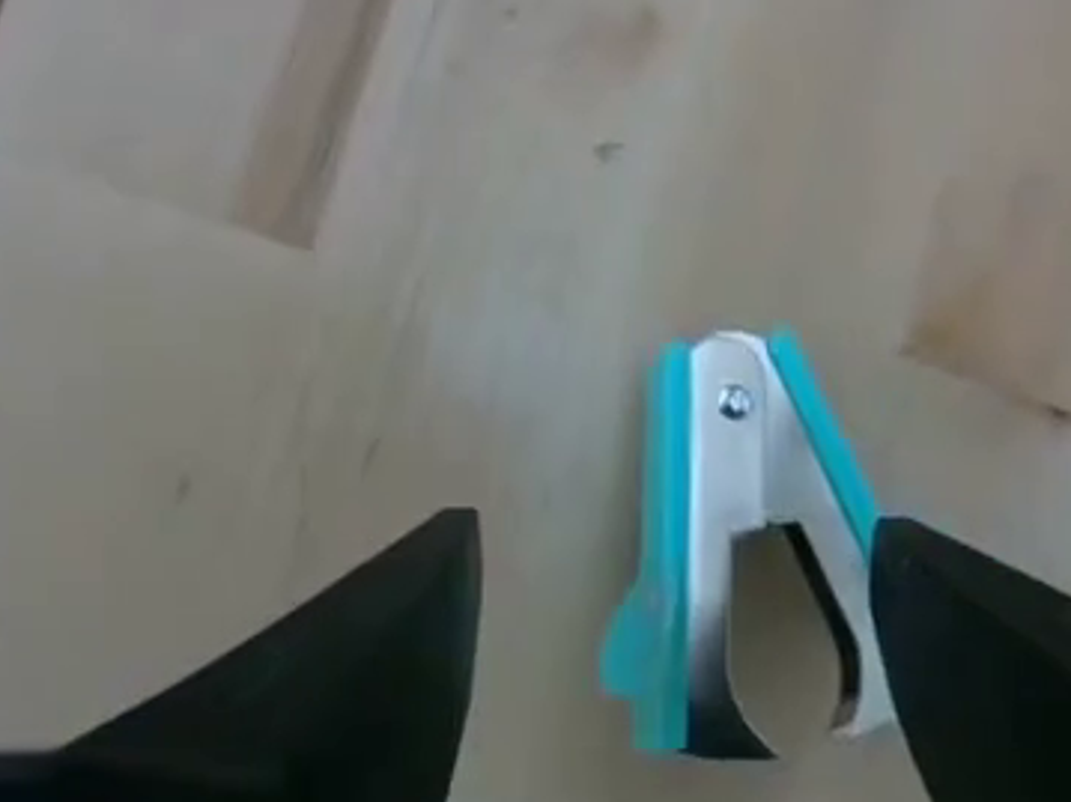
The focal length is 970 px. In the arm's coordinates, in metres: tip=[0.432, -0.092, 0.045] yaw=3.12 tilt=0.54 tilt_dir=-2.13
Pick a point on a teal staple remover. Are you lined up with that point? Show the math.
Teal staple remover: at (750, 469)
Where the gripper would land: (662, 551)
Gap right in the image ~ 0.012 m
Gap up in the image ~ 0.010 m
Image right, in the arm's axes = (cos(yaw), sin(yaw)) = (cos(3.12), sin(3.12)) = (-1.000, 0.022)
Image up, in the arm's axes = (-sin(yaw), cos(yaw)) = (-0.022, -1.000)
Move = gap right * image right + gap up * image up = 0.012 * (-1.000, 0.022) + 0.010 * (-0.022, -1.000) = (-0.012, -0.010) m
Goal = tip + move = (0.432, -0.092) + (-0.012, -0.010) = (0.420, -0.102) m
Length of the move = sqrt((-0.012)**2 + (-0.010)**2) = 0.016 m
Lined up (within 0.02 m)? 0.016 < 0.02, so yes
